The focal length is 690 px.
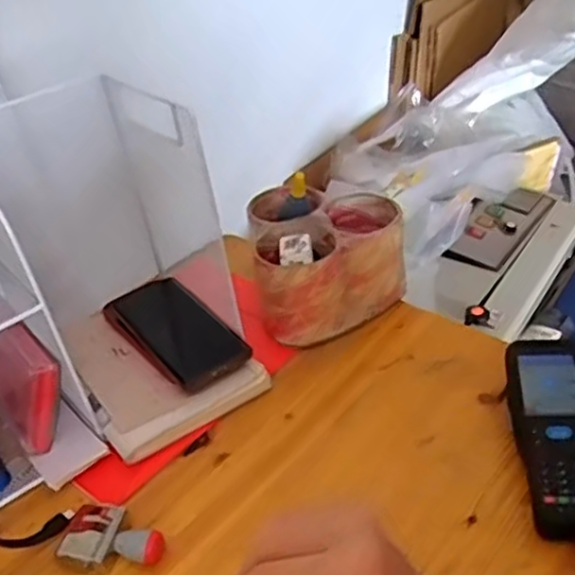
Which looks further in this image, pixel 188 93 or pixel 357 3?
pixel 188 93

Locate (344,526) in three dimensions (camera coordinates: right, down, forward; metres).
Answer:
(0.025, 0.105, 0.298)

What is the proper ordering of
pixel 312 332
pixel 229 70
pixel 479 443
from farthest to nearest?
pixel 229 70, pixel 312 332, pixel 479 443

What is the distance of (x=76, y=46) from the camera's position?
6.939ft

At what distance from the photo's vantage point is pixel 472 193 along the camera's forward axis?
122.2 centimetres

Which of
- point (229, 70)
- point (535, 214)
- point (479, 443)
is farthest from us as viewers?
point (229, 70)

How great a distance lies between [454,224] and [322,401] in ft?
2.006

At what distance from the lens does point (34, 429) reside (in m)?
0.573

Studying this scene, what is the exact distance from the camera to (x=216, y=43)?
1.964 m

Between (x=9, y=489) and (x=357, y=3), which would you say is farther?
(x=357, y=3)

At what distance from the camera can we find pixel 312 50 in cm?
177.7

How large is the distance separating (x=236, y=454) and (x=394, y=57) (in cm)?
127.9

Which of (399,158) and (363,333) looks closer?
(363,333)

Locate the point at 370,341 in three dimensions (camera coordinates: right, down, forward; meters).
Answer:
(0.081, 0.053, 0.672)

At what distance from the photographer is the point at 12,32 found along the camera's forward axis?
85.79 inches

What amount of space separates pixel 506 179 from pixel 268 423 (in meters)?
0.831

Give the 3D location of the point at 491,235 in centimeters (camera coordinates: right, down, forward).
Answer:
(35.5, -9.1, 120.1)

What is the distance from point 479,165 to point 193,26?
1068 millimetres

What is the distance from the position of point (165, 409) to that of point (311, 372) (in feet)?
0.448

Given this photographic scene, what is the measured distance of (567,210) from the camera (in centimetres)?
123.7

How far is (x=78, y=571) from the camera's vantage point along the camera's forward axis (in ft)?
1.624

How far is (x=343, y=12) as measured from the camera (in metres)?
1.699

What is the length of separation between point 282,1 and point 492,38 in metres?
0.582
